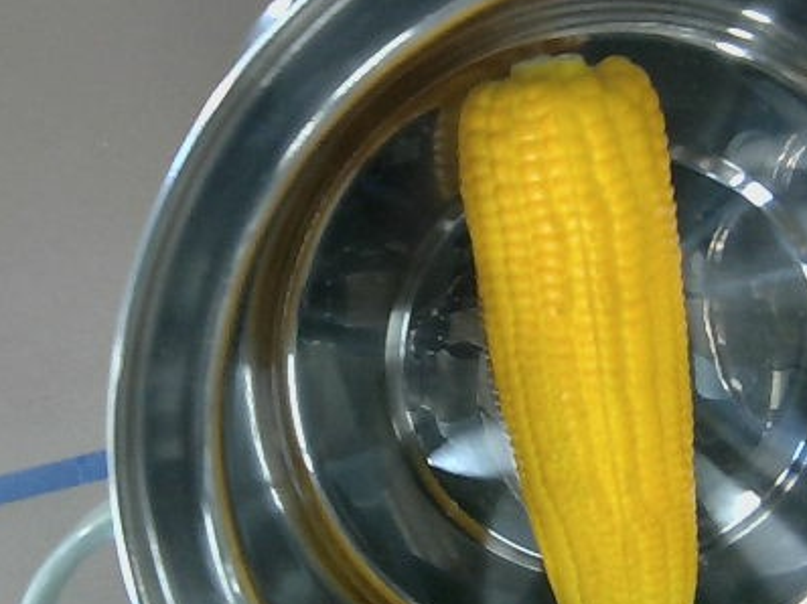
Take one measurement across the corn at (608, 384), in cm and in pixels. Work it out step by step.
True span ≈ 4.7 cm
Edges: (499, 398), (688, 375)
Span in the image = √((688 − 499)² + (398 − 375)²) = 190 px
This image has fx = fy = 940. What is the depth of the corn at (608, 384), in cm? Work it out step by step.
Distance = focal length × true span ÷ span in the image = 940 × 4.7 ÷ 190 = 23.3 cm
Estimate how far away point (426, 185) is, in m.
0.265
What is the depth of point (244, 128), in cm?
18.0
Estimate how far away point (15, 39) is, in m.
0.299
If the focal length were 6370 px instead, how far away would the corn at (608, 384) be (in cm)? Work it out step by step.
Distance = focal length × true span ÷ span in the image = 6370 × 4.7 ÷ 190 = 157.6 cm
